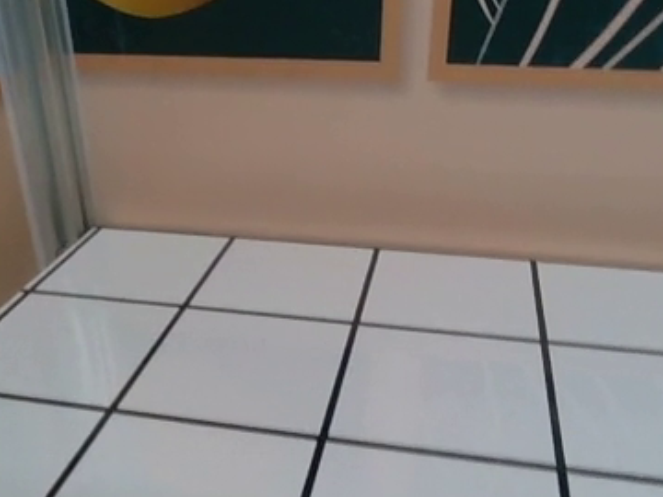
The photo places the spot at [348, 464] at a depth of 30 cm.
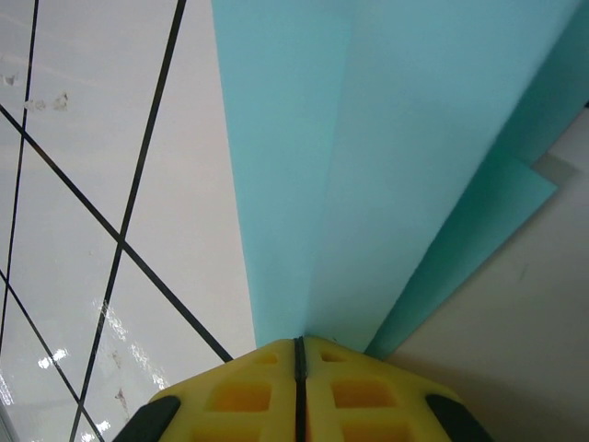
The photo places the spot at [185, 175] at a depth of 12 cm.
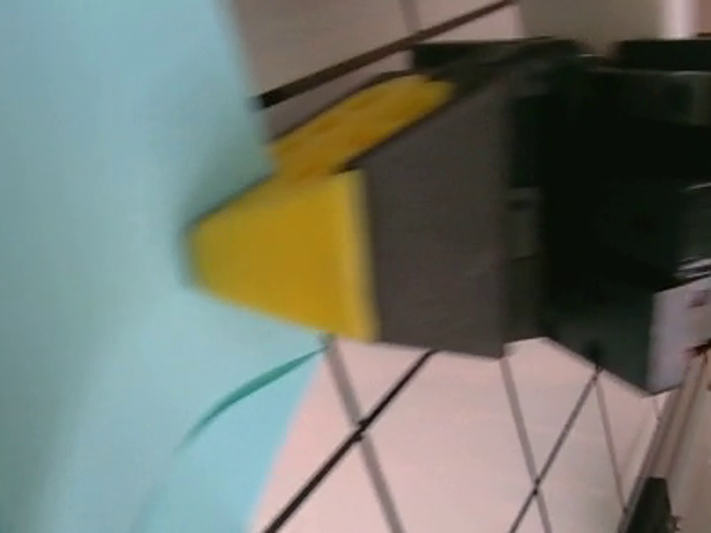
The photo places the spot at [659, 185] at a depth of 14 cm.
